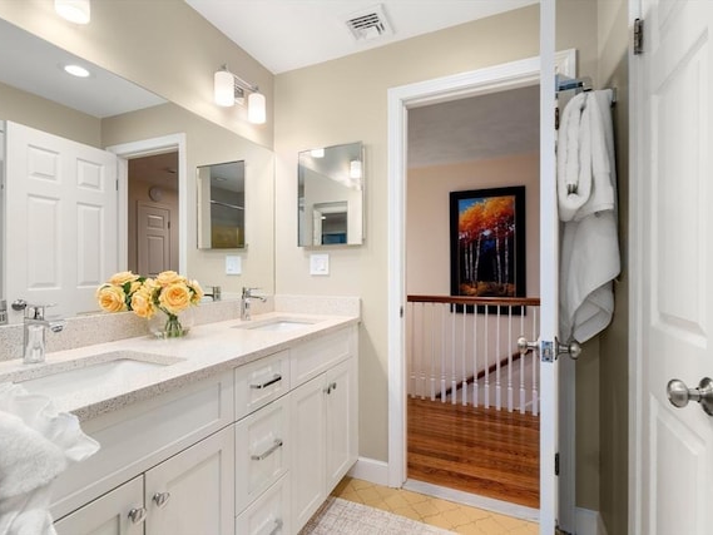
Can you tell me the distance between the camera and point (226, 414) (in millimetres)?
1110

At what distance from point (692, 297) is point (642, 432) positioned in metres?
0.49

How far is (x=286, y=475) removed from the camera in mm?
1399

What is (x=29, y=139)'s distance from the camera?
115cm

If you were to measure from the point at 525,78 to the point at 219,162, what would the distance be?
1.58 m

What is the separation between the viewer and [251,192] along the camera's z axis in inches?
86.3

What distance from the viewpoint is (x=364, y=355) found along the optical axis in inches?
82.1

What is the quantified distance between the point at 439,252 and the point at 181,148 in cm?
328

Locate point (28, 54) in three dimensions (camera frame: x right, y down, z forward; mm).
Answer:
(-1053, -683, 1156)

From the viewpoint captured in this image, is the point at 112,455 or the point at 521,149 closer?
the point at 112,455

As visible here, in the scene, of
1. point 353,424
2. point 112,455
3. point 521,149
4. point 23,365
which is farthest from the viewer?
point 521,149

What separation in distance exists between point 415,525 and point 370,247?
4.46ft

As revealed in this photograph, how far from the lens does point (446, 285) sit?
4.37 meters

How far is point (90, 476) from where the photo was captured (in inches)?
29.6

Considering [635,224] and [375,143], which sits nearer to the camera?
[635,224]

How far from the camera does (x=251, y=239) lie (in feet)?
7.16

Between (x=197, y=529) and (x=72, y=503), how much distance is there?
399 mm

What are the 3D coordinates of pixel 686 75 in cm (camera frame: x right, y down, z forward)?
(75, -43, 86)

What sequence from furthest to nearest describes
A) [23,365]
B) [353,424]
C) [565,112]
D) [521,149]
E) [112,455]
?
[521,149]
[353,424]
[565,112]
[23,365]
[112,455]

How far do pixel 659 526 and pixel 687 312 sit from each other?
0.58m

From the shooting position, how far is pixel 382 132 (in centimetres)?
203

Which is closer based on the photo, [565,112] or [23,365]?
[23,365]

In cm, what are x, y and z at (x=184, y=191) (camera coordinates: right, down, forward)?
(-82, -37, 175)
